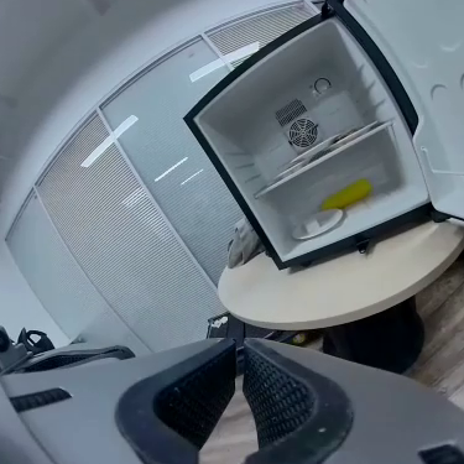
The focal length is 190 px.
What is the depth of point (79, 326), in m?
1.856
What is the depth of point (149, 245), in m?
1.528
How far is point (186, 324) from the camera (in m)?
1.722
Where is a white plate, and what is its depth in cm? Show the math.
Pixel: (318, 224)
Endpoints: (292, 235), (343, 213)
Span in pixels = sqrt((343 - 292)^2 + (235 - 213)^2) = 56 px
Actual span: about 15.3 cm
Distance from the camera = focal length * actual span / span in pixels = 190 * 15.3 / 56 = 51.9 cm
